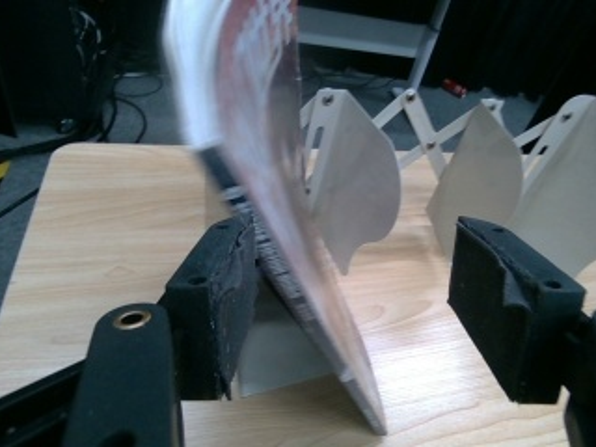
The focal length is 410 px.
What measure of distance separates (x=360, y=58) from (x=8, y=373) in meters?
2.133

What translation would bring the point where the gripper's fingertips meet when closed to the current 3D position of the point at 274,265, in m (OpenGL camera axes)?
(-0.021, -0.004, -0.004)

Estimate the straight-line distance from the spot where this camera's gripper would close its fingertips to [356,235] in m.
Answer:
0.206

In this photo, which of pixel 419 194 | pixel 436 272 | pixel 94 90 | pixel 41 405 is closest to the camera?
pixel 41 405

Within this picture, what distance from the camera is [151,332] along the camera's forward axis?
64 millimetres

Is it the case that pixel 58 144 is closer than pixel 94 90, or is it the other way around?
pixel 58 144

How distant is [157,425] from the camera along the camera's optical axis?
0.048m

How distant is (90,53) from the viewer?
1469mm

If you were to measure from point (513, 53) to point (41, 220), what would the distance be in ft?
7.813

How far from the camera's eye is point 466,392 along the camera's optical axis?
31.3cm

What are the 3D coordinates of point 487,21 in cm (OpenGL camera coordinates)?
(94.1, 100.5, -196.1)

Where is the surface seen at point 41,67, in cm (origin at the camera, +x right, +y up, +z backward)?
(-79.3, 48.3, -128.1)

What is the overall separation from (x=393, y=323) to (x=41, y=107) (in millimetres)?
1457

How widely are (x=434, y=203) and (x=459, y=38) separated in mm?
1965

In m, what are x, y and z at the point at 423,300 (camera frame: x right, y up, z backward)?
(0.117, -0.072, -0.370)

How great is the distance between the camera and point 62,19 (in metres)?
1.201

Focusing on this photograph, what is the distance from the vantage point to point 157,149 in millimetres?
457

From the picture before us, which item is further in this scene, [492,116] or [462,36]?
[462,36]

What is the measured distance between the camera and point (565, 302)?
2.58 inches

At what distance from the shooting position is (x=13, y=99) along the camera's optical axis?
133.6 cm

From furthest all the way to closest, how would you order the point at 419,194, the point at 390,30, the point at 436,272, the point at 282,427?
1. the point at 390,30
2. the point at 419,194
3. the point at 436,272
4. the point at 282,427

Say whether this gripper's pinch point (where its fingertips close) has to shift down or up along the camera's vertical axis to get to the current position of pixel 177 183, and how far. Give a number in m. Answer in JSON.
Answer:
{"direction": "up", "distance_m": 0.049}

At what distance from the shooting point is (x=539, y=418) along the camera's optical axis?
307 mm

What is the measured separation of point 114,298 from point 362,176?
0.213m

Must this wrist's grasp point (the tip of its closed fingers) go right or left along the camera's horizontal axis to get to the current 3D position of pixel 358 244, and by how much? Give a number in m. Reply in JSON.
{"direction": "right", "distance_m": 0.033}

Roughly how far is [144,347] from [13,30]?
150.9cm

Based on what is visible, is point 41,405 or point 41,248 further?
point 41,248
